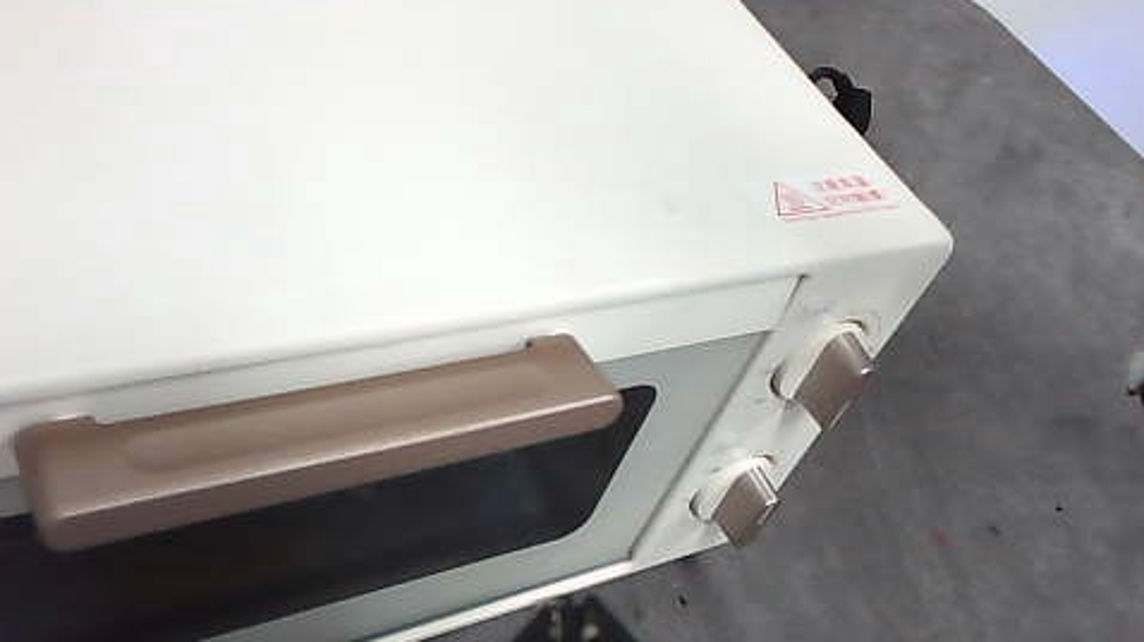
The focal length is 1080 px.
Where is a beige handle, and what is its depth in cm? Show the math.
Position in the image: (132, 477)
Edge pixels: (26, 491), (616, 390)
Size in pixels = √((616 − 26)² + (491 − 390)²) = 599 px
Actual size ≈ 13.4 cm
Distance = focal length × actual size ÷ size in pixels = 1080 × 13.4 ÷ 599 = 24.2 cm
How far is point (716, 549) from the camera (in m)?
0.50
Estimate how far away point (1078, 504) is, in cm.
59.7
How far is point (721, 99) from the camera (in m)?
0.37
